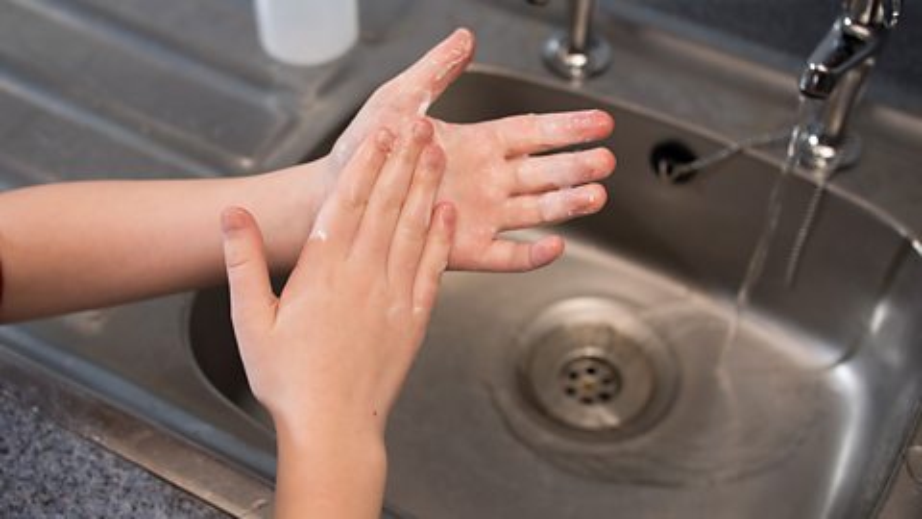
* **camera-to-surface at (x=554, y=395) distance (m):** 0.961
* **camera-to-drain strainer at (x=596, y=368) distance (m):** 0.976
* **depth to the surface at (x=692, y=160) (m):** 0.946
